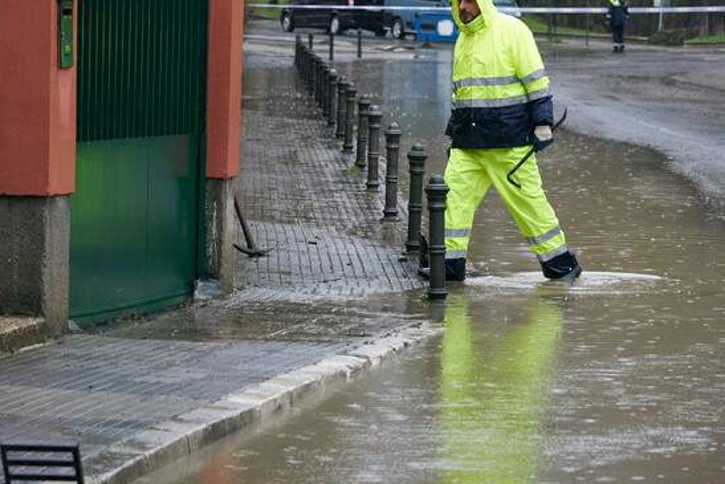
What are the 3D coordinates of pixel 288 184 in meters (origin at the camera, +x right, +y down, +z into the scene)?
(-0.76, -0.58, 20.05)

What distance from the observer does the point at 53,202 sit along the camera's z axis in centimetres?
1076

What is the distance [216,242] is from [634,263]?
11.4 feet

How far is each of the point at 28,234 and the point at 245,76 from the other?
28.7m

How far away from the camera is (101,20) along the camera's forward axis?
1136cm

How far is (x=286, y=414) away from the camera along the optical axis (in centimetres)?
900

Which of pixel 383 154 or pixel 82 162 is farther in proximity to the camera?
pixel 383 154

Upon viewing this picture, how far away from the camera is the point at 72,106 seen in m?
10.9

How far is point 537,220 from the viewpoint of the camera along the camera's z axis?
13721mm

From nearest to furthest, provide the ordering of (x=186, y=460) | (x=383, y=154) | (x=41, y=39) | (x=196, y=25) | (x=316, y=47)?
(x=186, y=460)
(x=41, y=39)
(x=196, y=25)
(x=383, y=154)
(x=316, y=47)

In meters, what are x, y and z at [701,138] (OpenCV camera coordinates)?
(4.63, -1.41, 26.69)

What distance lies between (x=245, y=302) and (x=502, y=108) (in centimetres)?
241

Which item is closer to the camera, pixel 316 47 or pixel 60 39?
pixel 60 39

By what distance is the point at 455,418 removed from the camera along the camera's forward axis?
895 centimetres

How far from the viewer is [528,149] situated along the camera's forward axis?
1380cm

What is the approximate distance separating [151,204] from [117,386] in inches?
117

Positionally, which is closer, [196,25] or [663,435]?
[663,435]

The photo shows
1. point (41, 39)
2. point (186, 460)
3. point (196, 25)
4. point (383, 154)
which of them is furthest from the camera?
point (383, 154)

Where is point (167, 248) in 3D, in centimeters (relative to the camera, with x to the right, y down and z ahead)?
(-124, 4, 1242)

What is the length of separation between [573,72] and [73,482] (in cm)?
3671

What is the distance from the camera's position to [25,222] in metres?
10.7

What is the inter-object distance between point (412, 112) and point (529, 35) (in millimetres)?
16810

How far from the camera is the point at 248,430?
8.64 meters
